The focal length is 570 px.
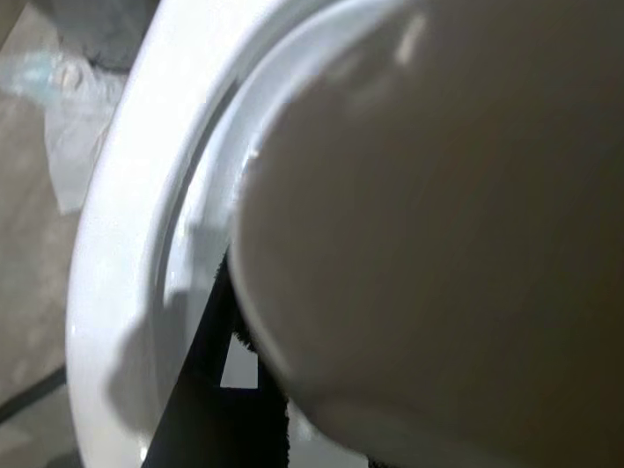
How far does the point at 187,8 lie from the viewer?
0.303m

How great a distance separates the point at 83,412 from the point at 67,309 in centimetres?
5.8

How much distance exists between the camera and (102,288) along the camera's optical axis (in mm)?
301

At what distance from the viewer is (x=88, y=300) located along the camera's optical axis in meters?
0.300

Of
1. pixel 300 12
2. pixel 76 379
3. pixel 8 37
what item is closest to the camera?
pixel 76 379

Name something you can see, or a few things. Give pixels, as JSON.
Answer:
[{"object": "brush", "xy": [536, 225]}]

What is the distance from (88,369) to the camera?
0.299m

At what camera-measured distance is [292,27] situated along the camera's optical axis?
35.1 cm

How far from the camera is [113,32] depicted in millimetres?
549

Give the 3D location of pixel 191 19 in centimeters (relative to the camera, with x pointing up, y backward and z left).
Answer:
(11.6, -30.3, 6.5)

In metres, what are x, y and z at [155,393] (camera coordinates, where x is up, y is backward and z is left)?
(-0.091, -0.313, 0.089)

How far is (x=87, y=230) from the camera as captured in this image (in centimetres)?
30.0

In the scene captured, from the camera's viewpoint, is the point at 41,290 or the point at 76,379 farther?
the point at 41,290

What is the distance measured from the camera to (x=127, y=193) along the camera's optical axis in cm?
30.2

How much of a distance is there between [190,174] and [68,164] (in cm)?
43.0

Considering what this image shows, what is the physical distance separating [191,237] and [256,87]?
0.353 feet

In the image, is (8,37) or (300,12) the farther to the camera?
(8,37)

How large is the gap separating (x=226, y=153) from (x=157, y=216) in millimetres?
90
